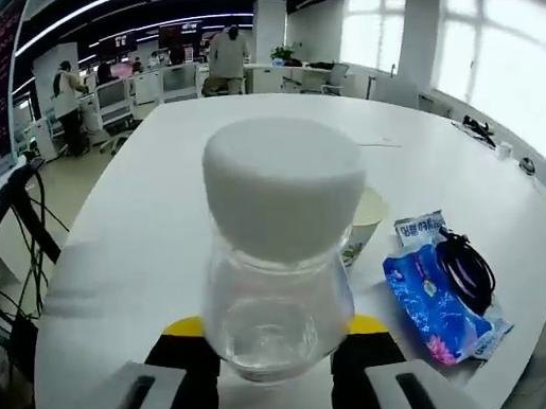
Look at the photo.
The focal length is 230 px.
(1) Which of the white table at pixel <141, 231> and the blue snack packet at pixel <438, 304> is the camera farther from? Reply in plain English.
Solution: My answer is the white table.
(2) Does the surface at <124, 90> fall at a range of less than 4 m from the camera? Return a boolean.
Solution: True
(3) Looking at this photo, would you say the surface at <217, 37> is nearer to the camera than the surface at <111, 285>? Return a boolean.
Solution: False
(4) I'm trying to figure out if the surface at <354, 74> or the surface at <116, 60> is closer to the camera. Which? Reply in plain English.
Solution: Looks like the surface at <116, 60>.
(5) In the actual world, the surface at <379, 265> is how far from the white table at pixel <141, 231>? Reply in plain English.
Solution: That's roughly 0.30 m.
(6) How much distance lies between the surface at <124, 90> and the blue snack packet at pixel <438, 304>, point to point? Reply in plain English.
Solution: Just about 2.95 m.
